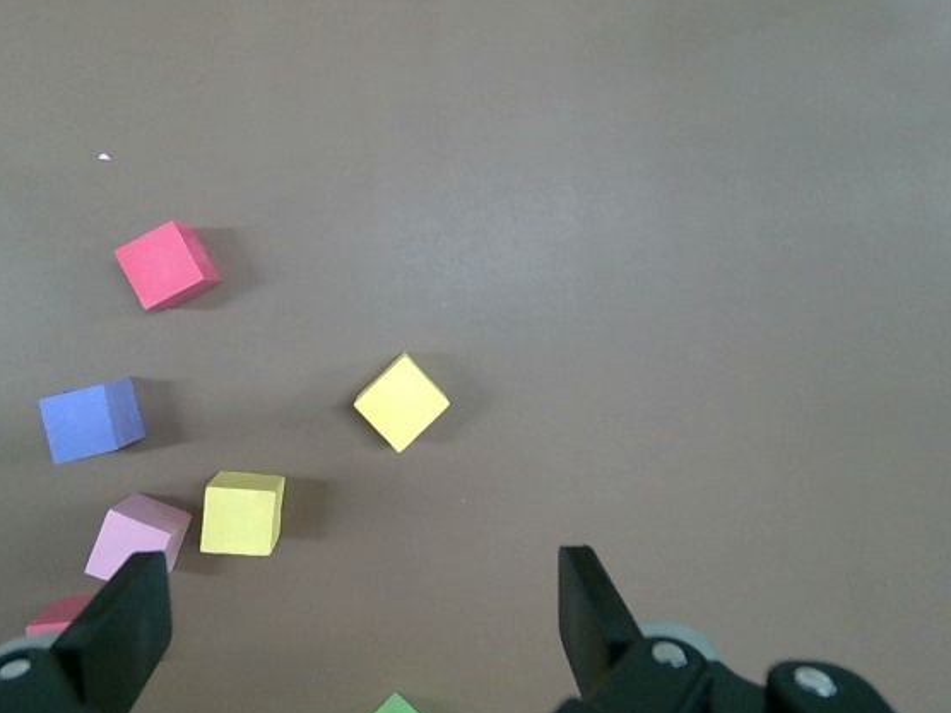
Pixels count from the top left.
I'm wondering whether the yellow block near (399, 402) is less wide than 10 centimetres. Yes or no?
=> yes
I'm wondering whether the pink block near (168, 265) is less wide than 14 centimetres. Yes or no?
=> yes
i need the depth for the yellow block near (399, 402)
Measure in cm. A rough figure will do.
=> 59 centimetres
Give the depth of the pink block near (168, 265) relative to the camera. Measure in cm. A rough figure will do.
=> 58 centimetres
